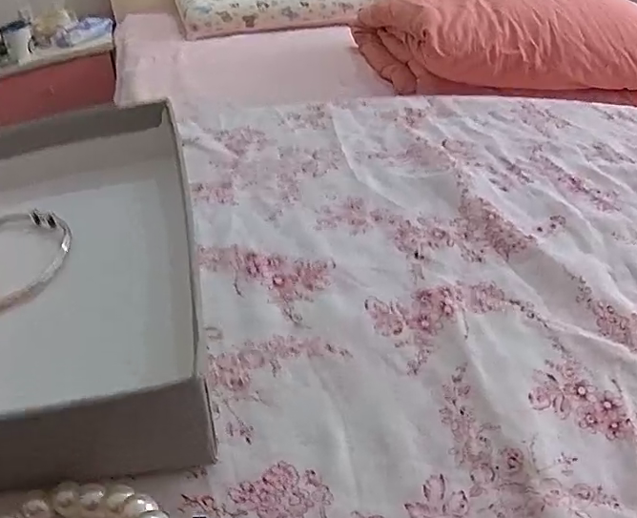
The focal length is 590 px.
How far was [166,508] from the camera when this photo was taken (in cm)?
14.1

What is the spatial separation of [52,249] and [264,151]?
0.13 meters

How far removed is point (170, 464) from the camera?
0.478 ft

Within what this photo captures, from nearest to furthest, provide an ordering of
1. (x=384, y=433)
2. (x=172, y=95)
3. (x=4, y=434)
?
(x=4, y=434) → (x=384, y=433) → (x=172, y=95)

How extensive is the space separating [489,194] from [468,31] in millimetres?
857

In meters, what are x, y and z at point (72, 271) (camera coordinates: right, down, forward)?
(-0.098, 0.003, 0.224)

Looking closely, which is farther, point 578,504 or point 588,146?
point 588,146

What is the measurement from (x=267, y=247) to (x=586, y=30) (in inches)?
42.95

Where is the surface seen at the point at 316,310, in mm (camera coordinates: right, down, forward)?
(-1, 18, 207)

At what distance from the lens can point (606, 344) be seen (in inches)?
7.71

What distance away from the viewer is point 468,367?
0.18 m

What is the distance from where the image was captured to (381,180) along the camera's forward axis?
11.27 inches

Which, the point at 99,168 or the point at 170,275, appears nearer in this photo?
the point at 170,275

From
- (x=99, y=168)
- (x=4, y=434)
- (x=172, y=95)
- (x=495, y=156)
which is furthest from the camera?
(x=172, y=95)

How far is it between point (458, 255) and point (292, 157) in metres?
0.11

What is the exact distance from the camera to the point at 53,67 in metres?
1.65

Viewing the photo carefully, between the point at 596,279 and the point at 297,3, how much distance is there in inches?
62.39

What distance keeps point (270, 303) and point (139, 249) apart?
0.06 metres

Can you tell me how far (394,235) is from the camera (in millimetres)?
247

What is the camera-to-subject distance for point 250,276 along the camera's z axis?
224 mm

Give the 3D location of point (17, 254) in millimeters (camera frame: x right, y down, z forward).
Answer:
(-130, -6, 236)

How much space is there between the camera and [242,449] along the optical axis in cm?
15.8

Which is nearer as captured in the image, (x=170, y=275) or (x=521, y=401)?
(x=521, y=401)
